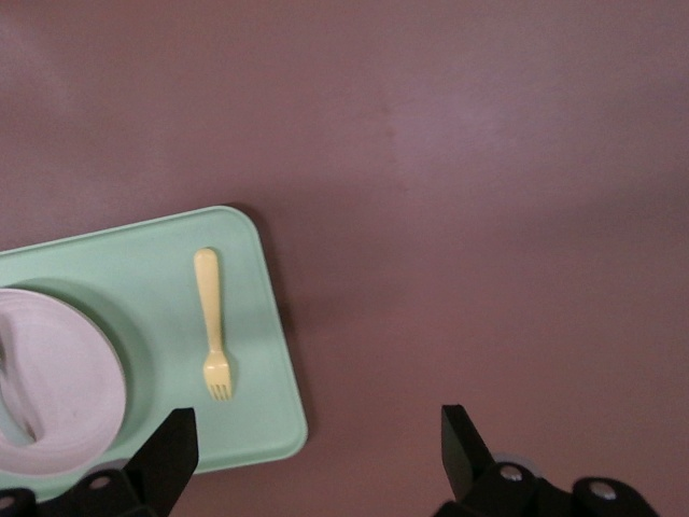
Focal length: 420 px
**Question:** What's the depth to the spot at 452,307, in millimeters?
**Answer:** 402 mm

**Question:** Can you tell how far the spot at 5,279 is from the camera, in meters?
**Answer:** 0.397 m

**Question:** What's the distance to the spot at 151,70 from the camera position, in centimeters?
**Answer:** 36.0 cm

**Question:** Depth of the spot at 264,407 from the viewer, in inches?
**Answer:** 16.7 in

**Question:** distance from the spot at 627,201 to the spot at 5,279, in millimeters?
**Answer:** 590 mm

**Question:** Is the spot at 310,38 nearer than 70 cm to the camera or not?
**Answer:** yes

